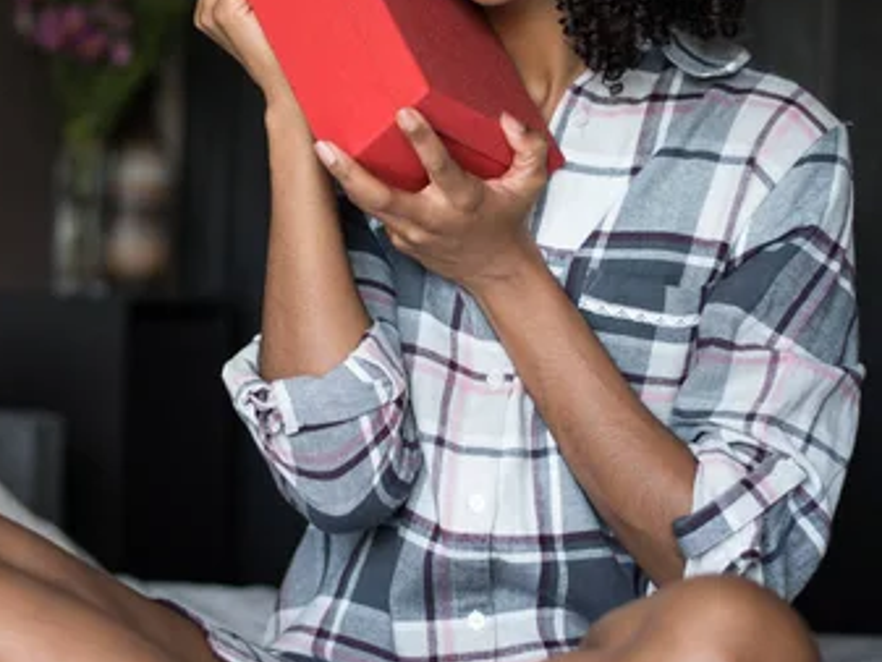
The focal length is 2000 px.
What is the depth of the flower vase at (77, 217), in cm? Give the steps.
Edges: (78, 143), (77, 293)
Physical size ≈ 25.6 cm
Size in pixels = √((78 − 77)² + (293 − 143)²) = 150 px
Depth = focal length × physical size / size in pixels = 2000 × 25.6 / 150 = 341.3 cm
